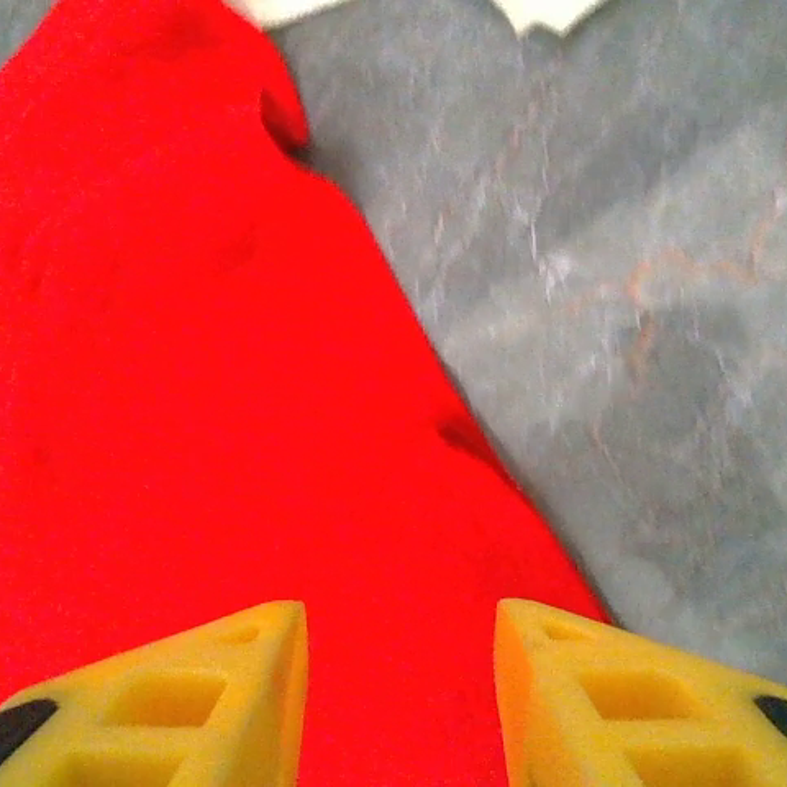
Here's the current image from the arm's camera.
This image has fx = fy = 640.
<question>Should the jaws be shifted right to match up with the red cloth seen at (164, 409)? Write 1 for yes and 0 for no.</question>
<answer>0</answer>
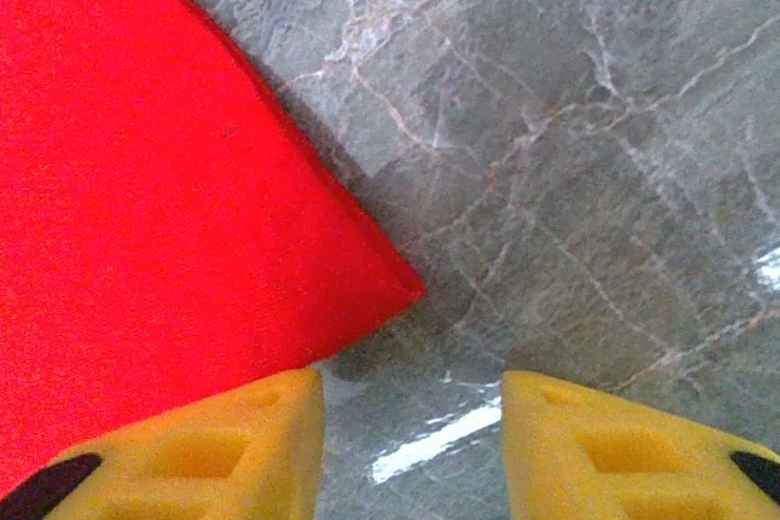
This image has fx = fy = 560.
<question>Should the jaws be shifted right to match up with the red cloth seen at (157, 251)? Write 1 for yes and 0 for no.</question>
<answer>0</answer>
